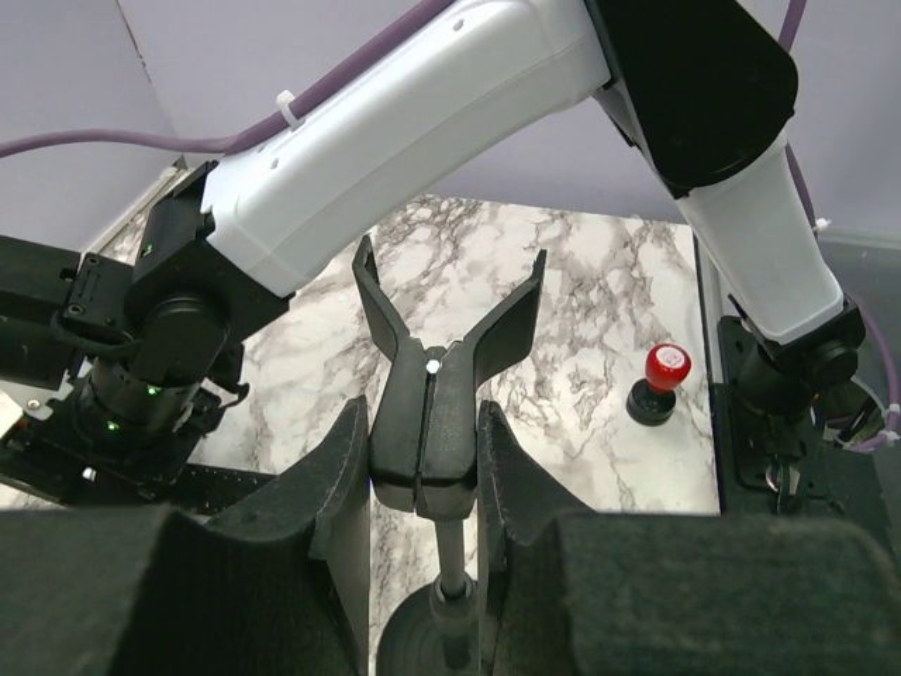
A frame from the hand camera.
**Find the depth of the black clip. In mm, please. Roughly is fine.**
132 mm

